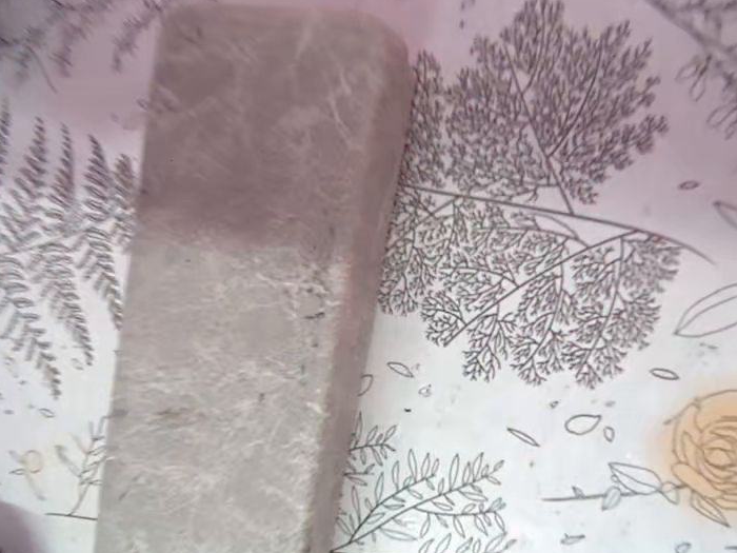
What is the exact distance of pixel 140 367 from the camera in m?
0.193

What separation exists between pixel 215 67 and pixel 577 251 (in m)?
0.103

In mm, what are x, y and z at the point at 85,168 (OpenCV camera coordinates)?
(-97, -34, 238)

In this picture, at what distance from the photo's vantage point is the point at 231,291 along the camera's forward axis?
184 millimetres

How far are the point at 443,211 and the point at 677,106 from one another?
60 mm

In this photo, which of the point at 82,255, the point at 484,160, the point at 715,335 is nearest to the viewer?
the point at 715,335

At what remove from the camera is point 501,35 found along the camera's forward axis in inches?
7.51

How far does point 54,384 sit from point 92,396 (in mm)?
18

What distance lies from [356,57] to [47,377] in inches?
6.16

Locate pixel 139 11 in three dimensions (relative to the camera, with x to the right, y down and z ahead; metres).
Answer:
(-0.075, -0.079, 0.231)

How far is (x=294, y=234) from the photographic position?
6.93 inches

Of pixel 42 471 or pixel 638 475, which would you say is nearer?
pixel 638 475

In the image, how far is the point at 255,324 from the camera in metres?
0.182

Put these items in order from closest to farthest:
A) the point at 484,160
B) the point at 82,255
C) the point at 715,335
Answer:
the point at 715,335 → the point at 484,160 → the point at 82,255

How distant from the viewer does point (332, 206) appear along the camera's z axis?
17.1cm

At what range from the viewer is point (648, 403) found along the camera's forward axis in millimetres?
176

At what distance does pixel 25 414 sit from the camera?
24.8 cm

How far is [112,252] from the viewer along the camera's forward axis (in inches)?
9.19

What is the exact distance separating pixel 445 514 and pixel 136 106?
15.4 centimetres

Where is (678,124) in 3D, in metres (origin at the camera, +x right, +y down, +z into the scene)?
(0.072, -0.033, 0.175)

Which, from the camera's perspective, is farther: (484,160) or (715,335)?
(484,160)

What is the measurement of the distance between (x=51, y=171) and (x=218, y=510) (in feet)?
0.432
